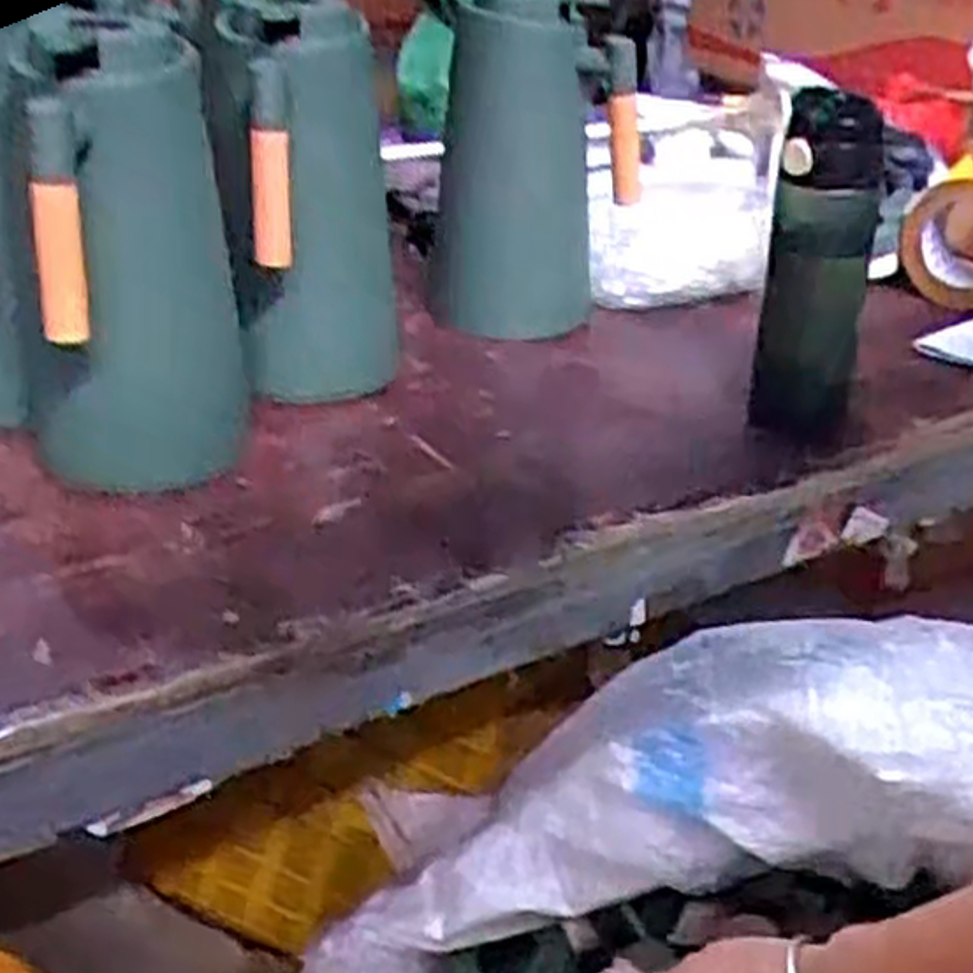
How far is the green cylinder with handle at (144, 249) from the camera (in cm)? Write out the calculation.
Endpoints: (95, 14), (150, 493)
Real size ≈ 28.2 cm
Apparent size = sqrt((150 - 95)^2 + (493 - 14)^2) = 482 px
Focal length ≈ 1290 px
Distance from the camera = focal length * real size / apparent size = 1290 * 28.2 / 482 = 75.5 cm
